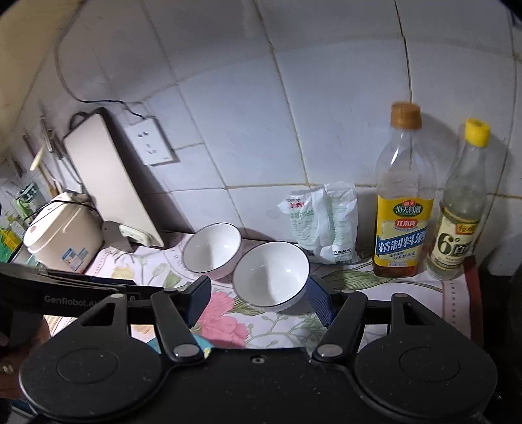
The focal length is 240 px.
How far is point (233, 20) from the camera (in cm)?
20.6
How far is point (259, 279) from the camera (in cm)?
39.9
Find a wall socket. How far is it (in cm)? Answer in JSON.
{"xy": [145, 134], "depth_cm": 38.3}
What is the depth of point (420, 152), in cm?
21.9
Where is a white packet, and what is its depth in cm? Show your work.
Pixel: (323, 214)
Endpoints: (292, 232), (357, 219)
Size in the image = sqrt((357 - 292)^2 + (232 - 219)^2) = 66 px
Real size: about 10.0 cm
Distance from the camera = focal length * real size / size in the image = 240 * 10.0 / 66 = 36.4 cm
